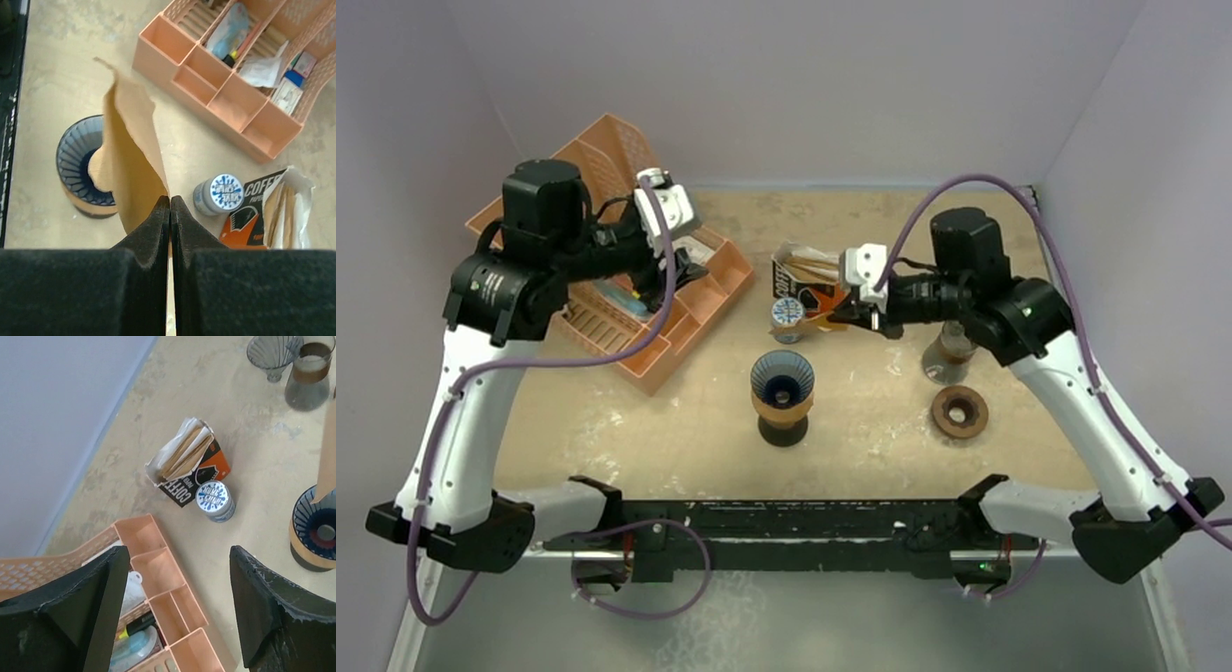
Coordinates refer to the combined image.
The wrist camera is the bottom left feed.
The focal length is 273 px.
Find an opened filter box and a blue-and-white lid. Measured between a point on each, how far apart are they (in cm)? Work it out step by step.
Opened filter box: at (188, 465), depth ≈ 48.8 cm
Blue-and-white lid: at (215, 501), depth ≈ 50.0 cm
Difference in the image plane ≈ 7.9 cm
Depth difference = 50.0 - 48.8 = 1.2 cm
Straight-line distance = √(difference in the image plane² + depth difference²) = √(7.9² + 1.2²) = 8.0 cm
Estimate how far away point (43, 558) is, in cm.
49.8
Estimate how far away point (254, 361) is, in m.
0.556
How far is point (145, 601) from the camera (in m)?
0.461
